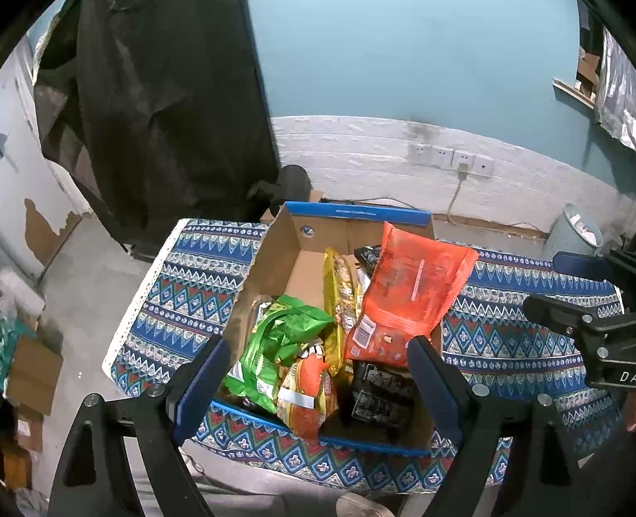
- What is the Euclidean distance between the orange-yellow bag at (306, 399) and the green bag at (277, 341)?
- 83 mm.
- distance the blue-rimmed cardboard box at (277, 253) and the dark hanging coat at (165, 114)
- 399 mm.
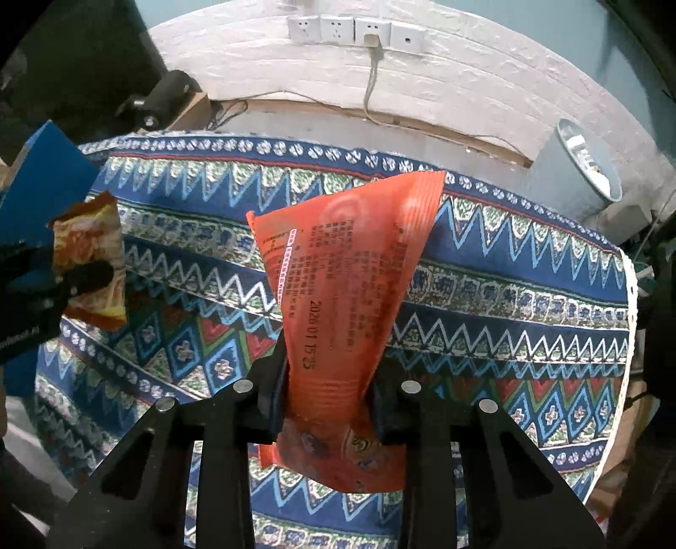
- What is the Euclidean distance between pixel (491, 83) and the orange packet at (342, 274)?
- 713 mm.
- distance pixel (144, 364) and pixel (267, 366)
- 146 mm.
